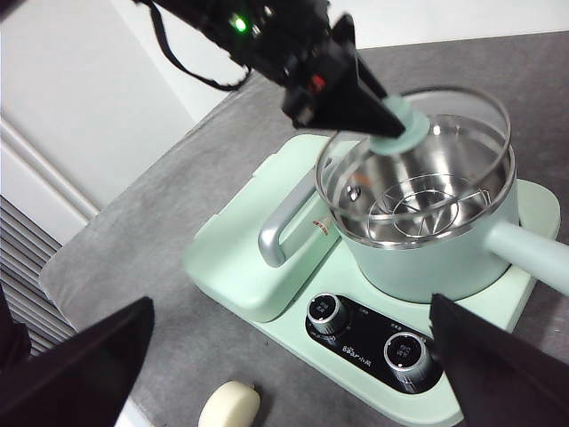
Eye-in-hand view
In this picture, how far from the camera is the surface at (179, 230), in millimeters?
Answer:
700 mm
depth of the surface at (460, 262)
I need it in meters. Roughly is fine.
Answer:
0.31 m
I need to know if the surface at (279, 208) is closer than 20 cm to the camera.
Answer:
nope
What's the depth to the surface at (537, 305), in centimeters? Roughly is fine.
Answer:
36 cm
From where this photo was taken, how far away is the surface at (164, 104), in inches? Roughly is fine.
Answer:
61 in
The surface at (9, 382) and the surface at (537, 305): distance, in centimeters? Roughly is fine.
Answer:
40 cm
